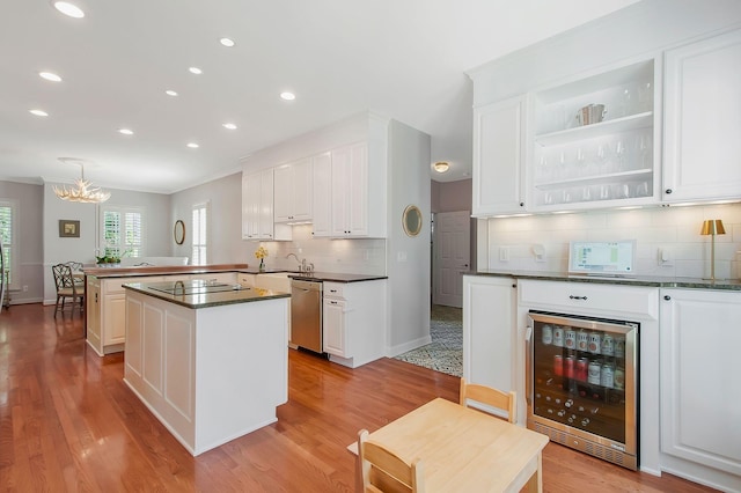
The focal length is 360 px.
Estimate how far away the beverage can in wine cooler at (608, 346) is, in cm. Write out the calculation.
Edges: (608, 333), (607, 356)
Real size ≈ 13.6 cm
Apparent size = √((608 - 607)² + (356 - 333)²) = 23 px
Distance from the camera = focal length × real size / apparent size = 360 × 13.6 / 23 = 212.9 cm
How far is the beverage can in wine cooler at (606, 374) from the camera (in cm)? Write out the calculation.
Edges: (607, 363), (607, 388)
Real size ≈ 14.9 cm
Apparent size = 388 - 363 = 25 px
Distance from the camera = focal length × real size / apparent size = 360 × 14.9 / 25 = 214.6 cm
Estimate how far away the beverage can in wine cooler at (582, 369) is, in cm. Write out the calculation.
Edges: (583, 357), (580, 381)
Real size ≈ 15.8 cm
Apparent size = √((583 - 580)² + (381 - 357)²) = 24 px
Distance from the camera = focal length × real size / apparent size = 360 × 15.8 / 24 = 237.0 cm
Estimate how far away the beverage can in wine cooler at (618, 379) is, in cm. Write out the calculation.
Edges: (619, 368), (618, 390)
Real size ≈ 13.3 cm
Apparent size = √((619 - 618)² + (390 - 368)²) = 22 px
Distance from the camera = focal length × real size / apparent size = 360 × 13.3 / 22 = 217.6 cm
